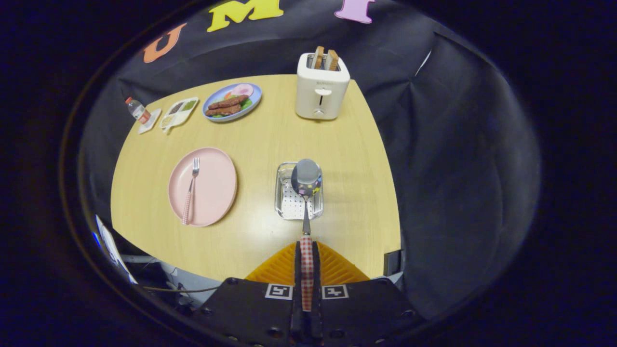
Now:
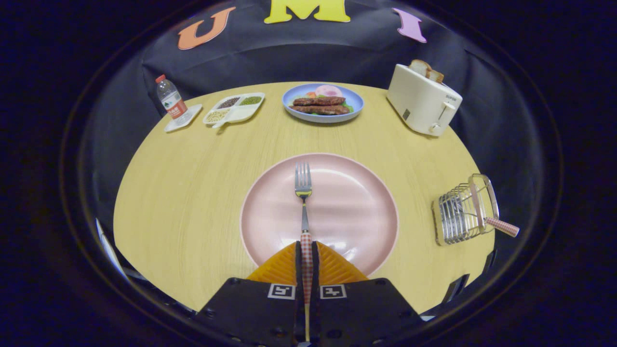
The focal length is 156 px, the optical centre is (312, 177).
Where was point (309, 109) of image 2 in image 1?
[215, 112]
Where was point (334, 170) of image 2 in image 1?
[213, 157]
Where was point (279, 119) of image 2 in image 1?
[200, 120]
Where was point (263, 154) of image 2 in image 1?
[186, 149]
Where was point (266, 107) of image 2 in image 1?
[197, 110]
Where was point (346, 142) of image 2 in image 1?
[231, 135]
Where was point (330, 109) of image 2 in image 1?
[227, 111]
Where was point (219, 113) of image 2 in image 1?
[169, 118]
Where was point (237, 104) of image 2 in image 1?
[180, 109]
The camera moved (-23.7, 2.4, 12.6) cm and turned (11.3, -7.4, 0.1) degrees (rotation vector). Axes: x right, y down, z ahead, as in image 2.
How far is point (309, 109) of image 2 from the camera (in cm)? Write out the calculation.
In image 1: (215, 112)
Lens distortion: too large to triangulate
Depth by eye ≈ 30.8 cm
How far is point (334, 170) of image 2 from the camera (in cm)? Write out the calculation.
In image 1: (213, 157)
Lens distortion: too large to triangulate
Depth by eye ≈ 23.7 cm
